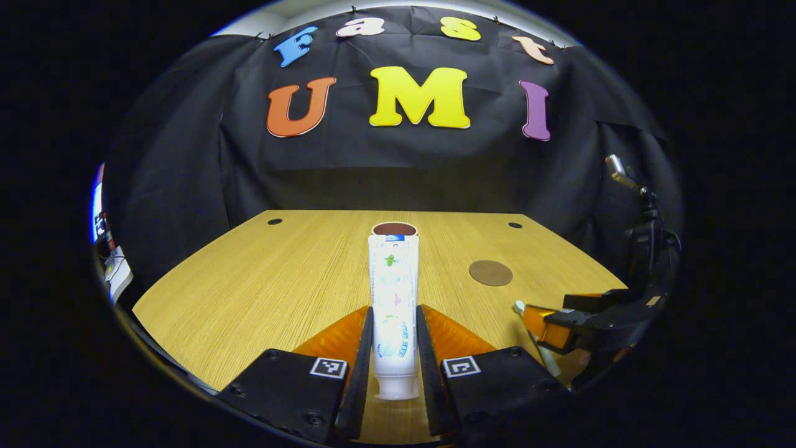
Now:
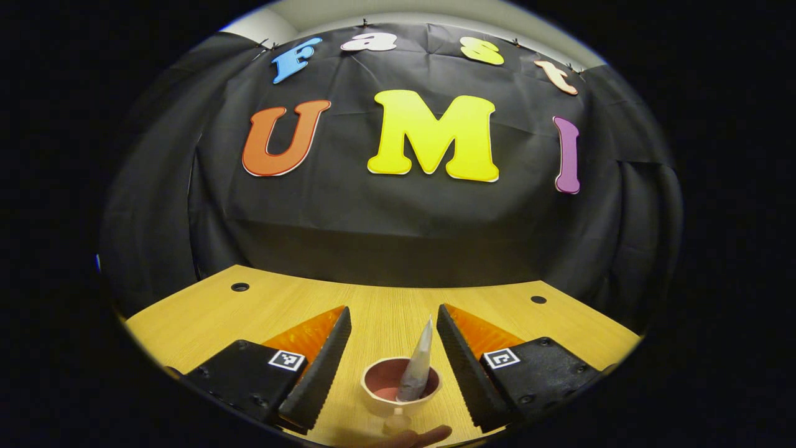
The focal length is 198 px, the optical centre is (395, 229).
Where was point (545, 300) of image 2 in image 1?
[520, 226]
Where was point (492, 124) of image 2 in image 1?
[464, 87]
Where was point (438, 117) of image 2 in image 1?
[420, 84]
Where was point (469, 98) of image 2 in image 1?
[446, 69]
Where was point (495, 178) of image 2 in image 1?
[467, 125]
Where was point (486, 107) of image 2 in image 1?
[459, 75]
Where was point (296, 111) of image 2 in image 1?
[308, 86]
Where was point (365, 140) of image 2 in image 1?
[366, 104]
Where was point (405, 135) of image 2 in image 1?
[396, 98]
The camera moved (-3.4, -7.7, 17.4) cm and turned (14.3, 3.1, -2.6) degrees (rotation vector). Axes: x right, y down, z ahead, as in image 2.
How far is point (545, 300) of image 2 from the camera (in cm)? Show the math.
Match in image 1: (520, 226)
Lens distortion: too large to triangulate
Estimated depth ≈ 38.8 cm
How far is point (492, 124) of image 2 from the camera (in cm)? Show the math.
Match in image 1: (464, 87)
Lens distortion: too large to triangulate
Estimated depth ≈ 42.4 cm
